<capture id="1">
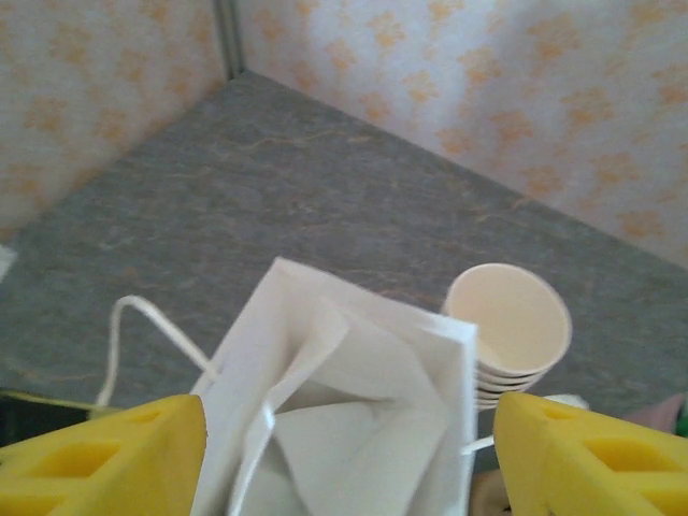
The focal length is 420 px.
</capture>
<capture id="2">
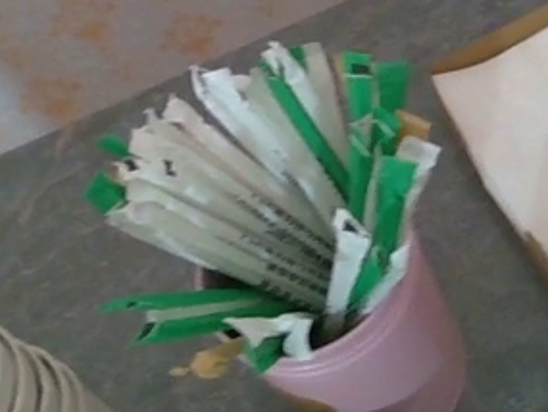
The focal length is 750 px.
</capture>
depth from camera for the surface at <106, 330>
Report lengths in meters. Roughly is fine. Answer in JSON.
{"answer_m": 0.57}
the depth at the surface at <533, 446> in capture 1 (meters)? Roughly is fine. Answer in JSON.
{"answer_m": 0.08}
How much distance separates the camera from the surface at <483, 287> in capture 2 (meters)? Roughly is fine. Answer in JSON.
{"answer_m": 0.48}
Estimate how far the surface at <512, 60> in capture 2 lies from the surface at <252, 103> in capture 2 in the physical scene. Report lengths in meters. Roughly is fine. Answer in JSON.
{"answer_m": 0.26}
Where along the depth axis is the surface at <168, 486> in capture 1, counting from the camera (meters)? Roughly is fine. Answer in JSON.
{"answer_m": 0.08}
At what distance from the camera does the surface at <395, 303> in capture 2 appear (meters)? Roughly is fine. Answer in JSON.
{"answer_m": 0.34}
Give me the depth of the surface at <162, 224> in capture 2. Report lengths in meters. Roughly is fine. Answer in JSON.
{"answer_m": 0.34}
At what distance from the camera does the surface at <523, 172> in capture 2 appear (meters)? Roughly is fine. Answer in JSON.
{"answer_m": 0.47}
